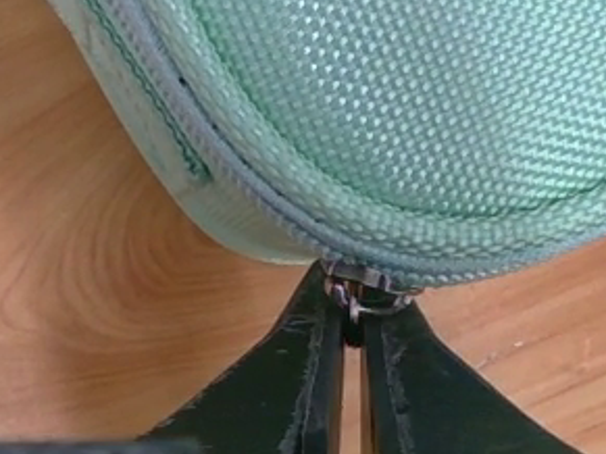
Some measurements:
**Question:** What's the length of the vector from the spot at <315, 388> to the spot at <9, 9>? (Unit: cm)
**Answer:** Just about 12.9 centimetres.

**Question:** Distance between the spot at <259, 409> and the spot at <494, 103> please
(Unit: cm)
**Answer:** They're about 4.3 centimetres apart.

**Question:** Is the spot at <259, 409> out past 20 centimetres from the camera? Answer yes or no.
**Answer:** no

